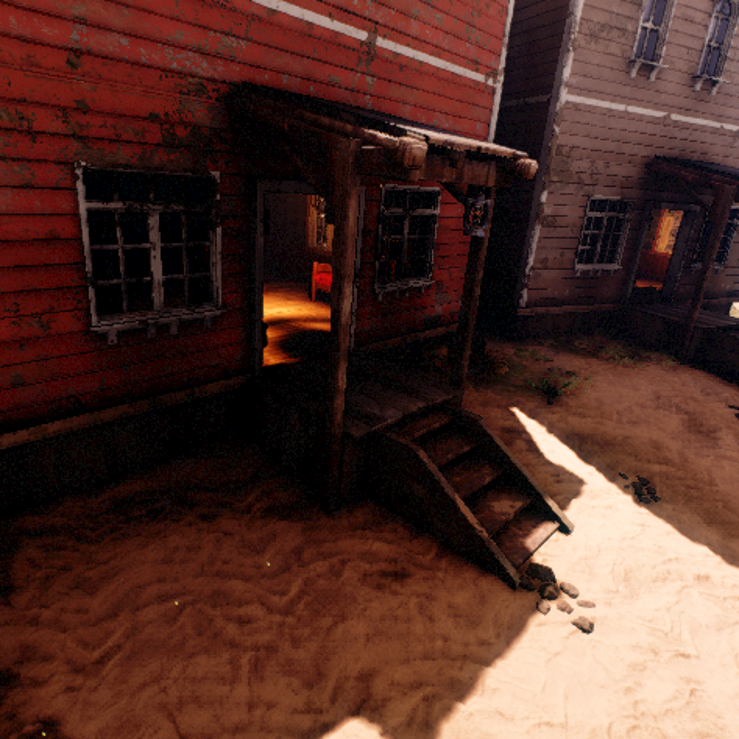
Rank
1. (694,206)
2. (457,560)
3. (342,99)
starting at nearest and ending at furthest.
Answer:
(457,560)
(342,99)
(694,206)

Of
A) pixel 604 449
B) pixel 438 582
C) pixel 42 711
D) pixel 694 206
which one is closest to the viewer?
pixel 42 711

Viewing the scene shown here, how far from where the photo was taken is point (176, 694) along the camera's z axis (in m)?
3.26

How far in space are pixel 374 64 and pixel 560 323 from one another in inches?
292

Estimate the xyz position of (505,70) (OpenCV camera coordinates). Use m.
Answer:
(2.79, -6.18, 10.44)

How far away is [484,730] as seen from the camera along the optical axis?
3271mm

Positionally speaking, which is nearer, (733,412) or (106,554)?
(106,554)

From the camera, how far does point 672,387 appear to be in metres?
9.32

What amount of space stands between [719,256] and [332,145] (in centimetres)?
1334

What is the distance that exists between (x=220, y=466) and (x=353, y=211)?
3.41 metres

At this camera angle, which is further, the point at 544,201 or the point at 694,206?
the point at 694,206

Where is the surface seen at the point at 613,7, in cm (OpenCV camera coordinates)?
(439, -658, 926)

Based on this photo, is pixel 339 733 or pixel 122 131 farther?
pixel 122 131

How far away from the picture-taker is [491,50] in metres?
7.90

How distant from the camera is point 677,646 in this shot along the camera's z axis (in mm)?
4112

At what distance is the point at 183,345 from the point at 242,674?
3.33 m

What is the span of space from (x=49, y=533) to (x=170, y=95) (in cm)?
429

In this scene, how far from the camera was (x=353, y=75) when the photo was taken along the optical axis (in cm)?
608

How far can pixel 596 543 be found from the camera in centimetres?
518

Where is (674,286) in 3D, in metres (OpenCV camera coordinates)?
(7.46, -2.07, 12.73)

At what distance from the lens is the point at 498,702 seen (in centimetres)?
345

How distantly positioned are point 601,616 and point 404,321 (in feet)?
16.8

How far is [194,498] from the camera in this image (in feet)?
17.3
